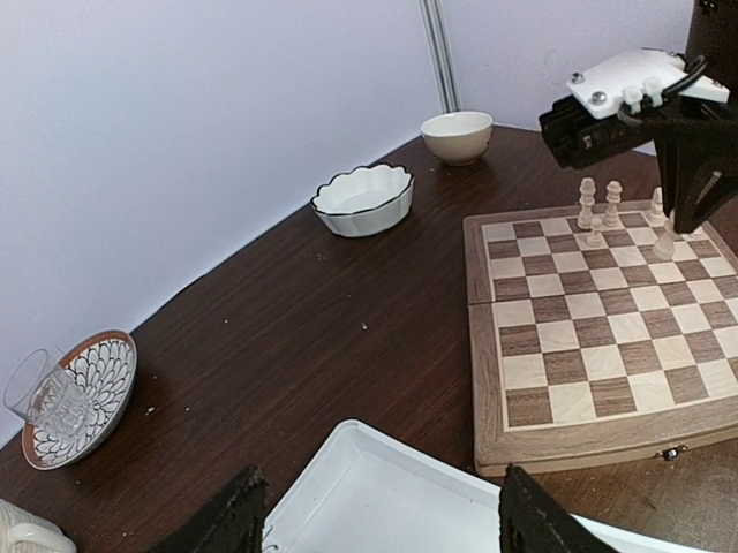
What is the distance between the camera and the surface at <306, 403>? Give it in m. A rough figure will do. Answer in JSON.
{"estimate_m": 0.32}

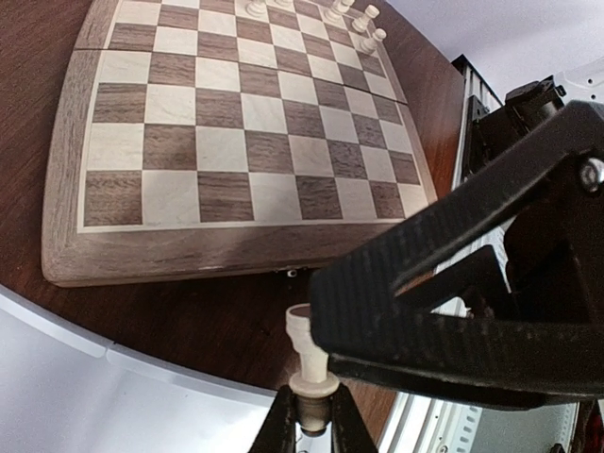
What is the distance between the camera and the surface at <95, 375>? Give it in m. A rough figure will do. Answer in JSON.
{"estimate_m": 0.13}

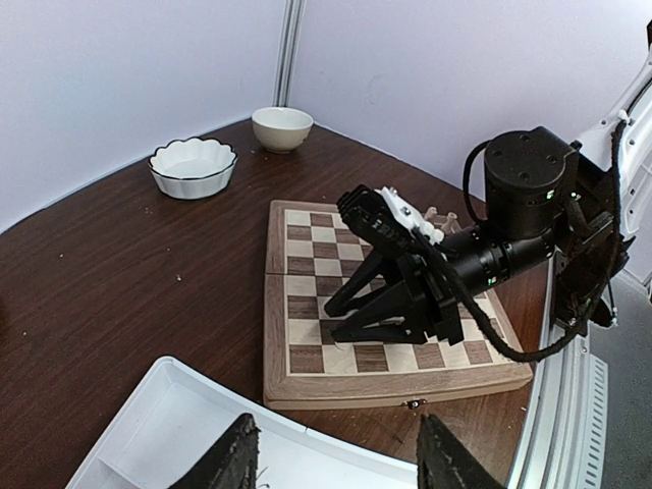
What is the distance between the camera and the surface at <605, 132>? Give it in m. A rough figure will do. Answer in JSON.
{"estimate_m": 0.23}

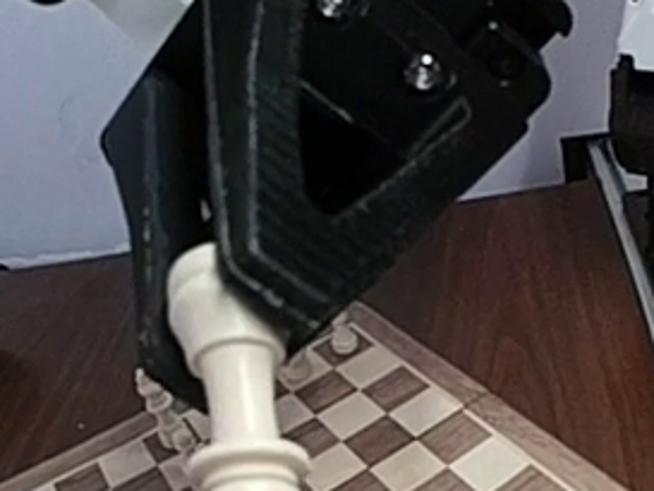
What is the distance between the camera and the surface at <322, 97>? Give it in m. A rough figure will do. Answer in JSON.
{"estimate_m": 0.15}

